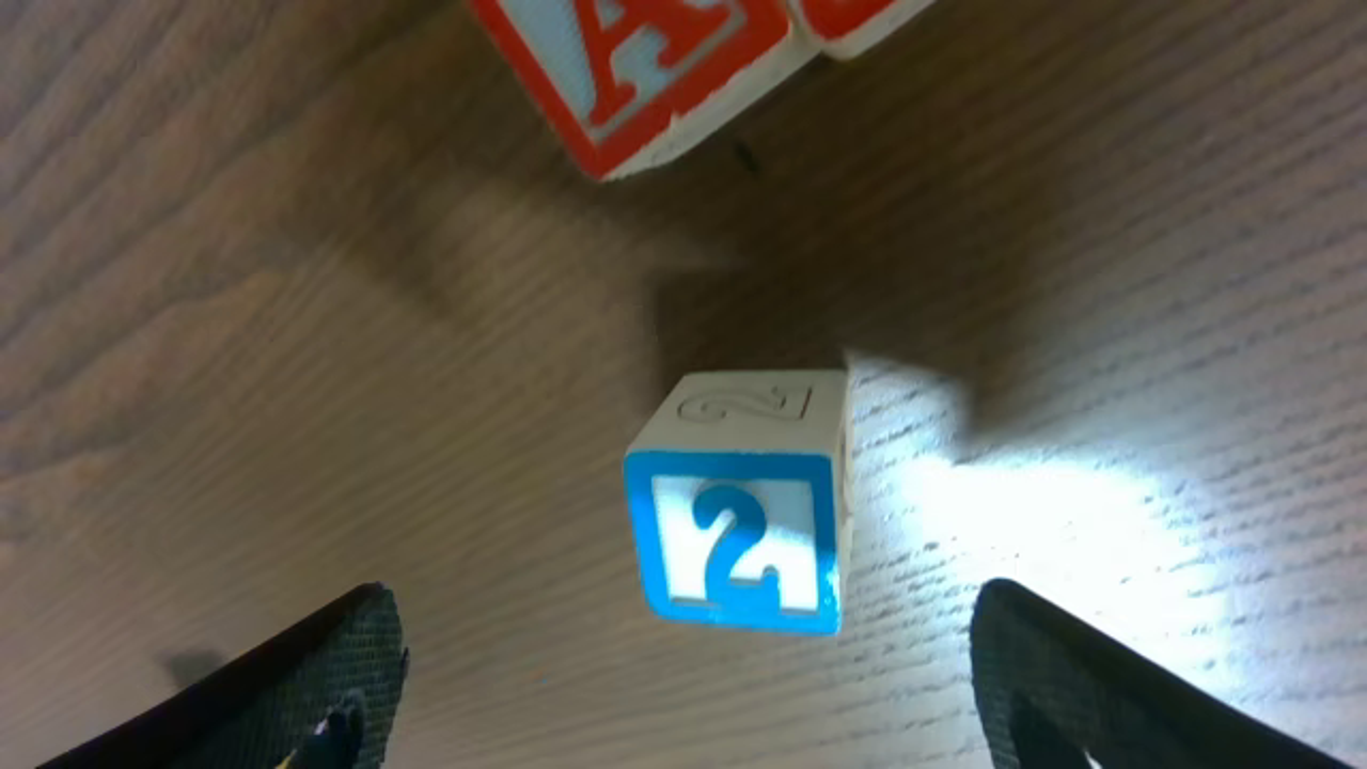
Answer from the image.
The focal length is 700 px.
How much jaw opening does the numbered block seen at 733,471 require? 0.029 m
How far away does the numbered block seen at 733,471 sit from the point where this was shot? 0.091 m
